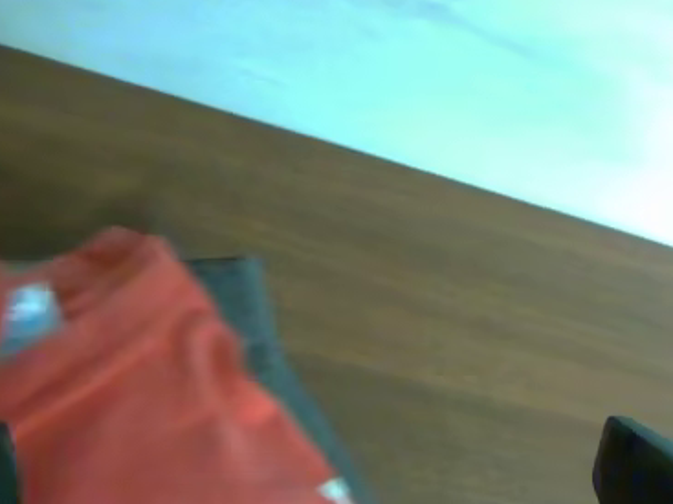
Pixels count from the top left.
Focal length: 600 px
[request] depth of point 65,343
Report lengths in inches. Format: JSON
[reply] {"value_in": 7}
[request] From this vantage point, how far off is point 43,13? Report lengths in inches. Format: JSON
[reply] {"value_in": 13}
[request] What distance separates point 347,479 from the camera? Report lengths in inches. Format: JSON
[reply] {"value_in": 11}
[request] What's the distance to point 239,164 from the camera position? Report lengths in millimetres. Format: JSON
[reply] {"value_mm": 369}
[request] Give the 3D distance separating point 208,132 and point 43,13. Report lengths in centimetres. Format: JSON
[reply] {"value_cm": 11}
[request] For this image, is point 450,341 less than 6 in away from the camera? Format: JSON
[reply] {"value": false}
